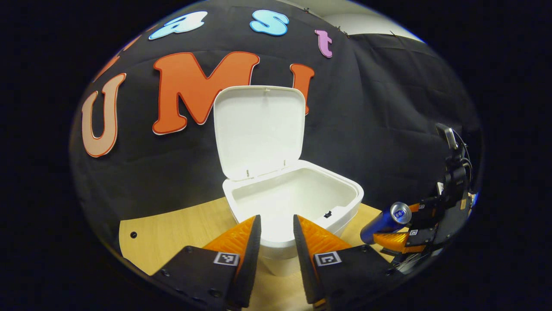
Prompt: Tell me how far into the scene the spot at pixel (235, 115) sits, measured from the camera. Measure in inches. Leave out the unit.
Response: 8.5

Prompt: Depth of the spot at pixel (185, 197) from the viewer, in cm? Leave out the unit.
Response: 45.2

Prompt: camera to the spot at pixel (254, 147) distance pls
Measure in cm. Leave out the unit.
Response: 26.6

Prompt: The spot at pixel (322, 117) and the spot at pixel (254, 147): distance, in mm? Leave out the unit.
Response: 615

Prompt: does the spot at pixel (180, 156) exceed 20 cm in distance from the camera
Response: yes

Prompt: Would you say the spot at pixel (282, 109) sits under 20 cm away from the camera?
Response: no

